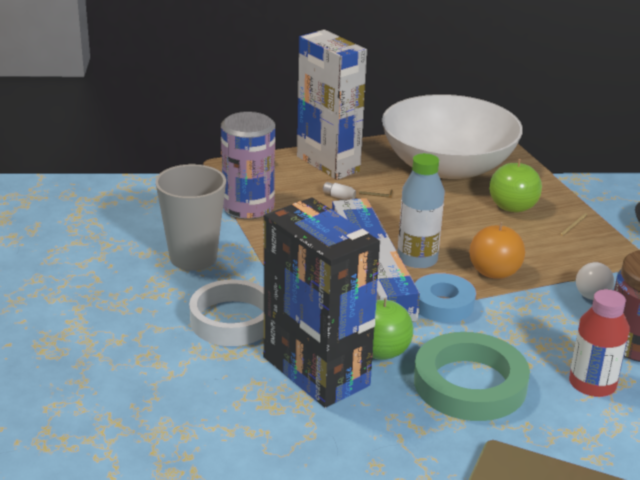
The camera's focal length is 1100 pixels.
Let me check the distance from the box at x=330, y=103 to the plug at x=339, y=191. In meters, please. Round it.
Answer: Around 0.1 meters.
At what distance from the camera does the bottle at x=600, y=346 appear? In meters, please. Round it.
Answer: Around 1.1 meters.
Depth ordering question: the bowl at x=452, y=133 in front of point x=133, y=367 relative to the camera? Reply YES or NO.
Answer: NO.
